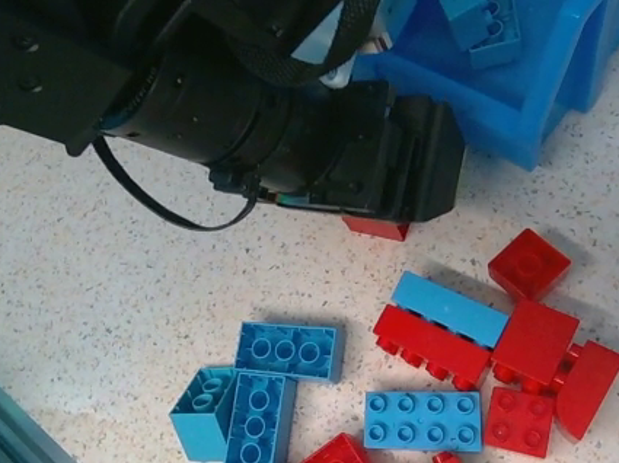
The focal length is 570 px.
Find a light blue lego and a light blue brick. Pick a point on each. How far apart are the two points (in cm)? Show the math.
Light blue lego: at (465, 316), depth ≈ 31.0 cm
Light blue brick: at (203, 412), depth ≈ 34.0 cm
Difference in the image plane ≈ 15.9 cm
Depth difference = 34.0 - 31.0 = 3.0 cm
Straight-line distance = sqrt(difference in the image plane^2 + depth difference^2) = sqrt(15.9^2 + 3.0^2) = 16.2 cm
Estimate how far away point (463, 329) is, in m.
0.308
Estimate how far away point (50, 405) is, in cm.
42.4
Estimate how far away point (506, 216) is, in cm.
35.2
